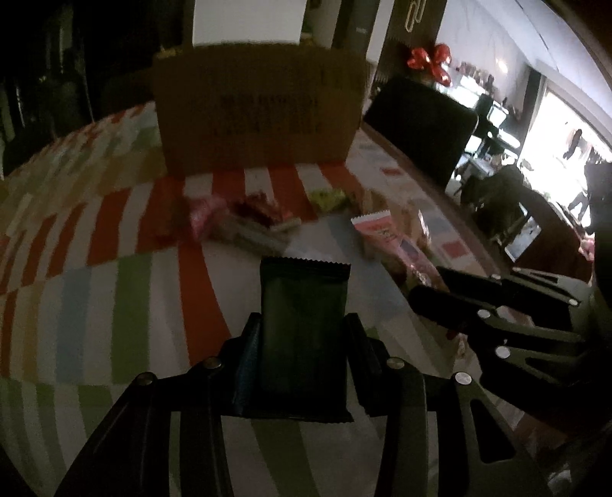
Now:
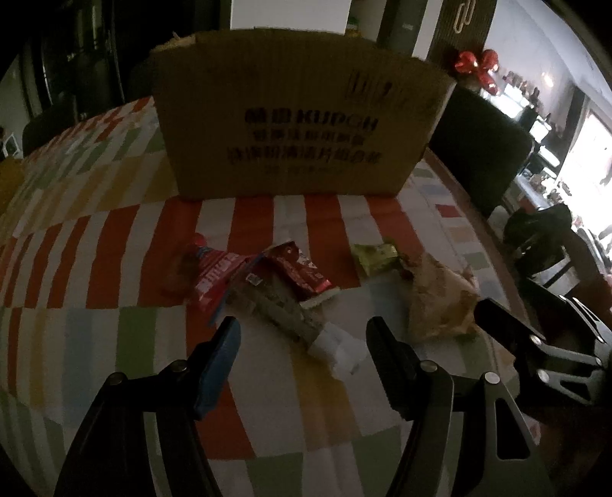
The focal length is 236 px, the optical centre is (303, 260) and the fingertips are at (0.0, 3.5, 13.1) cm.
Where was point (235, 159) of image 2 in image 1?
[212, 135]
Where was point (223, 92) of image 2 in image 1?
[204, 86]
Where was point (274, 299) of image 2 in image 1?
[249, 227]
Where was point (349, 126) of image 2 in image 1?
[297, 104]
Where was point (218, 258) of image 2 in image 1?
[205, 199]
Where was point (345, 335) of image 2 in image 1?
[309, 248]
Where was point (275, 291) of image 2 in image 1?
[250, 222]
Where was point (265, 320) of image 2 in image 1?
[243, 243]
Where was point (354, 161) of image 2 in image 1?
[304, 131]
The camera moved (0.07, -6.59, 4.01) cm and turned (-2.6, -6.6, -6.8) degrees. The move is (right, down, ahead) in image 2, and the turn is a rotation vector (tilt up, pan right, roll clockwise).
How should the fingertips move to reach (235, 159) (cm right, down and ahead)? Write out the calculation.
In image 1: (212, 135)
Lens distortion: too large to triangulate
Depth ~ 17.7 cm
Right of the camera ~ -5.6 cm
Down from the camera ~ -8.3 cm
Offset = (right, down, depth) - fingertips = (-5.6, -8.3, 17.7) - (0.0, 3.5, 13.1) = (-5.6, -11.8, 4.6) cm
Is that point where the fingertips would close? no
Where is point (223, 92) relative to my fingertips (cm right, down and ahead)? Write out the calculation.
In image 1: (204, 86)
Lens distortion: too large to triangulate
Depth ~ 12.2 cm
Right of the camera ~ -5.3 cm
Down from the camera ~ -11.2 cm
Offset = (right, down, depth) - fingertips = (-5.3, -11.2, 12.2) - (0.0, 3.5, 13.1) = (-5.3, -14.7, -0.9) cm
Is that point where the fingertips would close? no
